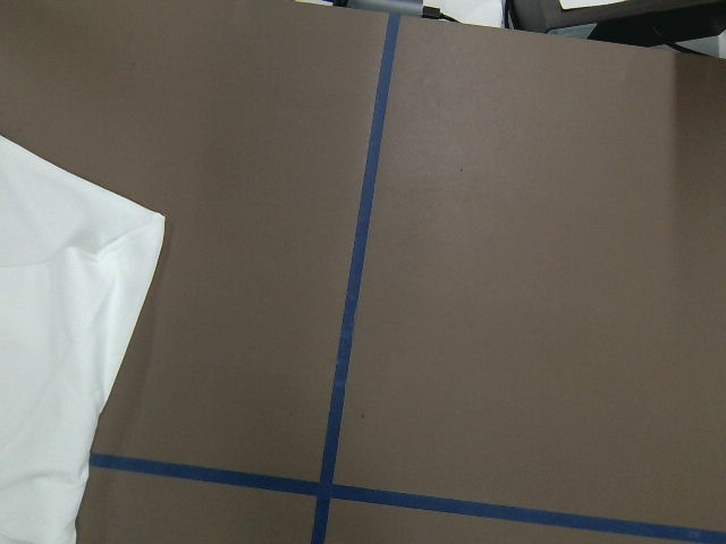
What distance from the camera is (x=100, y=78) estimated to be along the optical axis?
44.5cm

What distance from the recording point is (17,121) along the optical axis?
43.7 cm

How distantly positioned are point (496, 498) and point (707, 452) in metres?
0.169

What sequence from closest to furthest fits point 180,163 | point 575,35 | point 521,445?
1. point 521,445
2. point 180,163
3. point 575,35

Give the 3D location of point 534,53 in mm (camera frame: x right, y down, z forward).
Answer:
(149, -190, 459)

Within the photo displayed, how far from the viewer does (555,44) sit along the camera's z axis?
18.13 inches

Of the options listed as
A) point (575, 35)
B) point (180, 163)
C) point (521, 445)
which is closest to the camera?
point (521, 445)

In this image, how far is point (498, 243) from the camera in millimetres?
428

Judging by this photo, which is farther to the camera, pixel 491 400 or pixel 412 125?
pixel 412 125

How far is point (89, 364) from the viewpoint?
0.385 meters

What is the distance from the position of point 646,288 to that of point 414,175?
0.209 m

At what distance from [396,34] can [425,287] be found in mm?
225

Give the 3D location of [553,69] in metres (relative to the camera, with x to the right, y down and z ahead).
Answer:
(0.164, -0.175, 0.457)

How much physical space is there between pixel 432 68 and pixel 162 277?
11.28 inches

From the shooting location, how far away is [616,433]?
40.4 centimetres

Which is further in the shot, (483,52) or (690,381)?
(483,52)

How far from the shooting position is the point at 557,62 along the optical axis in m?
0.458

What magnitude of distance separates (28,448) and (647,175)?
0.530m

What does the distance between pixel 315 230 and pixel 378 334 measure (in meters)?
0.098

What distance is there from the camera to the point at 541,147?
0.444m

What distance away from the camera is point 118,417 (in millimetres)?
397

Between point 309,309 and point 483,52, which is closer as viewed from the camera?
point 309,309

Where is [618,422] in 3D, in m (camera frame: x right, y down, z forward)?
(0.197, 0.118, 0.406)
